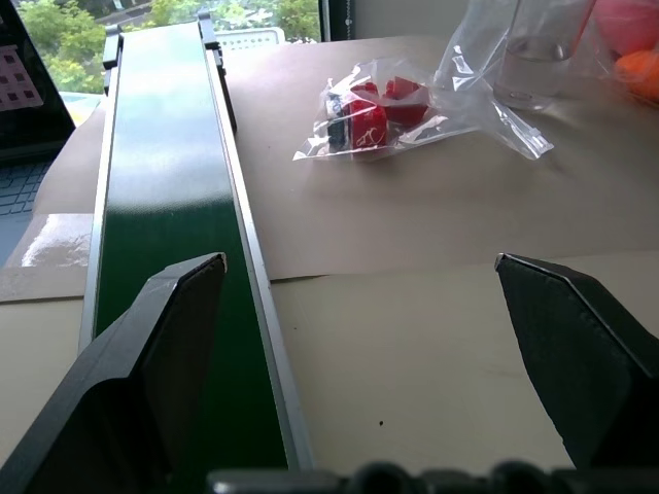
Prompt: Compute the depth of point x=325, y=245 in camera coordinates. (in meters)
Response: 0.304 m

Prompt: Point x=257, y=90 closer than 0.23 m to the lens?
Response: no

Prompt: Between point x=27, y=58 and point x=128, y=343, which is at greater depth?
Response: point x=27, y=58

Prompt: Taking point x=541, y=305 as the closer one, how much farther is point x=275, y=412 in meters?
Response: 0.072 m

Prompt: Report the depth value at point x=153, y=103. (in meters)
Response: 0.328 m

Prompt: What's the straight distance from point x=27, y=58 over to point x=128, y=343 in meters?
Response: 0.547 m

